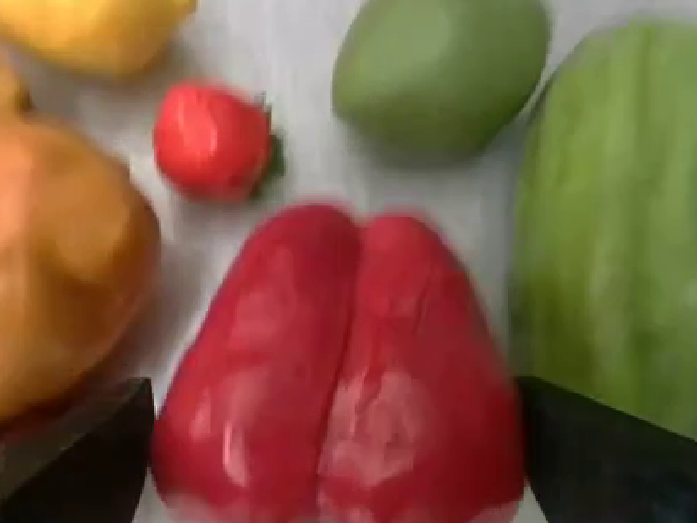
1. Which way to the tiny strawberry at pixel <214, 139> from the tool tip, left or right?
left
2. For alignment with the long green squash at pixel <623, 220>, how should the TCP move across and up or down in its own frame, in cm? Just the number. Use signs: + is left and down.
[-6.2, -3.4]
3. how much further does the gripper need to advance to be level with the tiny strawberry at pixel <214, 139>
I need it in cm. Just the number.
4.4
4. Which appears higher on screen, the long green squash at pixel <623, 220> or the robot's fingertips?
the long green squash at pixel <623, 220>
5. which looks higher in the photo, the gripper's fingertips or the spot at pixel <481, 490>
the gripper's fingertips
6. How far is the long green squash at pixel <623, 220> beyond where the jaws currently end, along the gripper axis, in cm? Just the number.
1.8
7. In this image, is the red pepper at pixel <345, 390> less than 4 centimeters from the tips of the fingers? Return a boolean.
true
